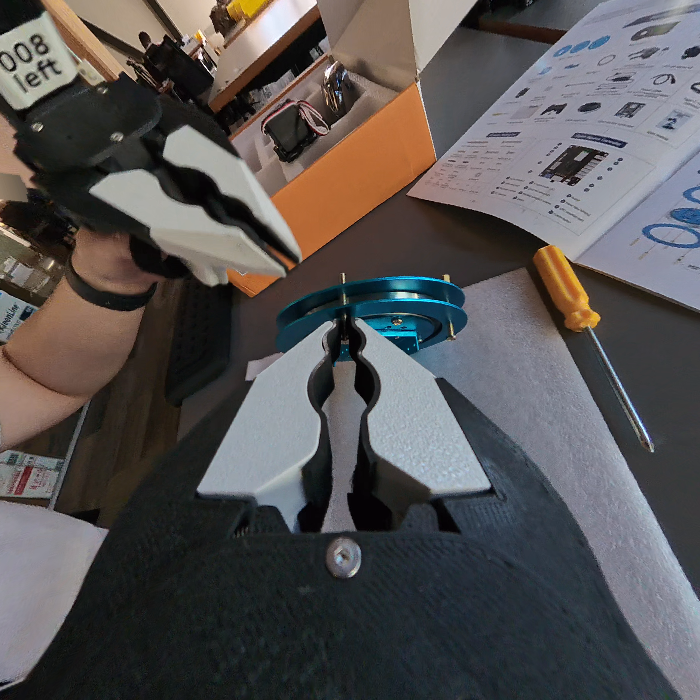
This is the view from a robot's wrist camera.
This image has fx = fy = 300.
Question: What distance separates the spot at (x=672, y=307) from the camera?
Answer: ~7.0 inches

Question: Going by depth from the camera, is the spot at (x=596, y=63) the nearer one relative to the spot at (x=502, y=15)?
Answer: Yes

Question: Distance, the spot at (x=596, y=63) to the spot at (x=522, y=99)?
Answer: ~2.3 inches

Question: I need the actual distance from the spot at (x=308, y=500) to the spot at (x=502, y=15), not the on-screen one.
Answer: ~26.9 inches

